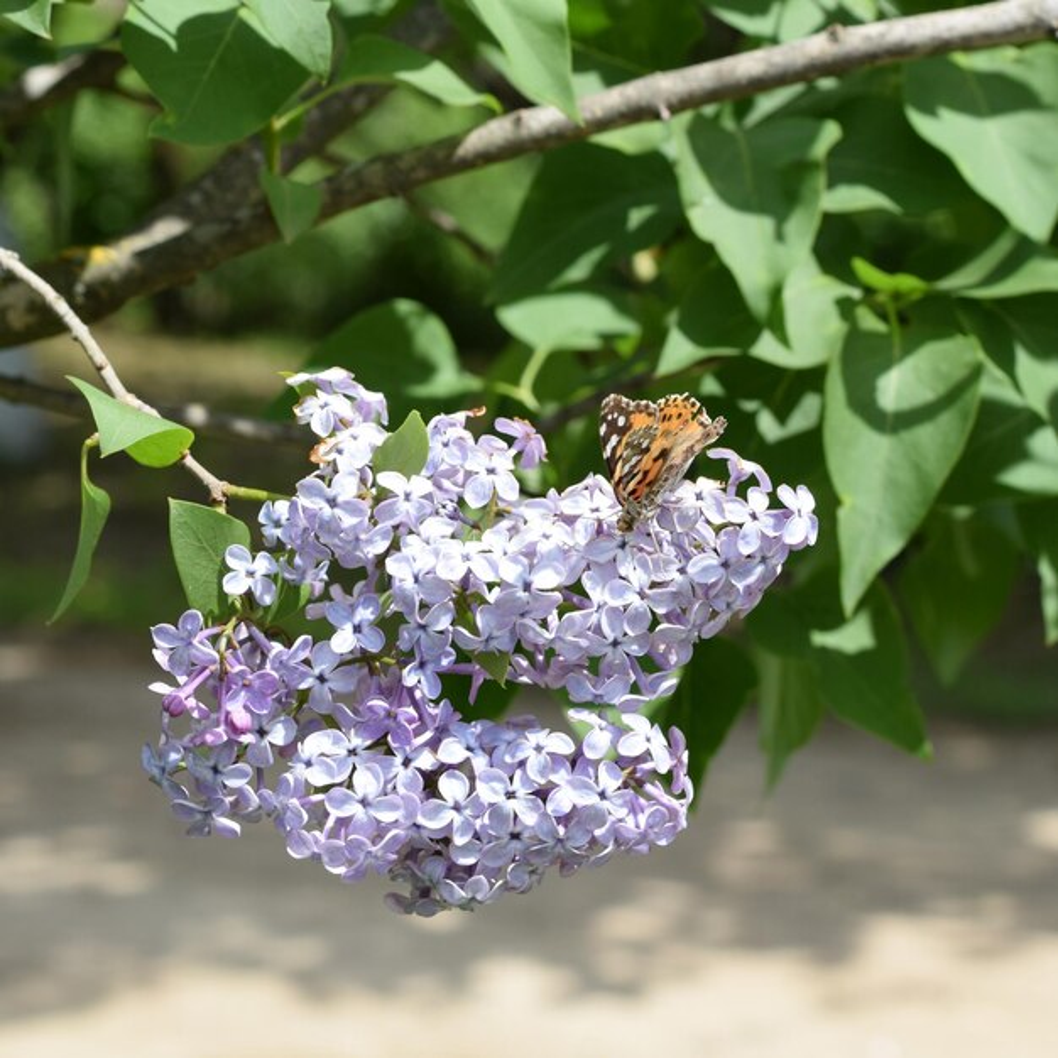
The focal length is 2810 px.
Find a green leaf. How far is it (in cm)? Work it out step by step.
Position in the image: (894, 438)
Opposite edges: (850, 610), (918, 330)
Apparent span = √((918 − 850)² + (610 − 330)²) = 288 px
True span ≈ 7.2 cm
Distance from the camera = focal length × true span ÷ apparent span = 2810 × 7.2 ÷ 288 = 70.2 cm
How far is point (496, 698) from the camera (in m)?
0.658
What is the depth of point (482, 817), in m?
0.537
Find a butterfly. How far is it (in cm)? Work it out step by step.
Position in the image: (651, 448)
Opposite edges: (617, 529), (685, 394)
Apparent span = √((685 − 617)² + (529 − 394)²) = 151 px
True span ≈ 3.1 cm
Distance from the camera = focal length × true span ÷ apparent span = 2810 × 3.1 ÷ 151 = 57.7 cm
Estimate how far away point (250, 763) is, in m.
0.546
